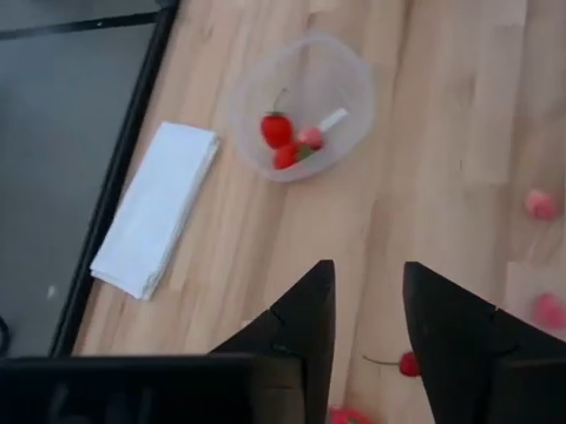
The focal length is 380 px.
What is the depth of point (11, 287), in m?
1.773
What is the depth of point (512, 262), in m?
0.364
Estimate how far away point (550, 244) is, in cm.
35.7
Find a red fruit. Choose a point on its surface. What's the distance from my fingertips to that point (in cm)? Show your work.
Where the fingertips would meet: pixel (369, 282), depth ≈ 11.0 cm
Red fruit: pixel (275, 123), depth ≈ 45.2 cm
Forward = object depth - fingertip depth = 45.2 - 11.0 = 34.2 cm
Right of the fingertips ≈ -7.9 cm
Down from the fingertips ≈ -12.9 cm
Straight-line distance = sqrt(forward^2 + right^2 + down^2) = sqrt(34.2^2 + (-7.9)^2 + (-12.9)^2) = 37.4 cm
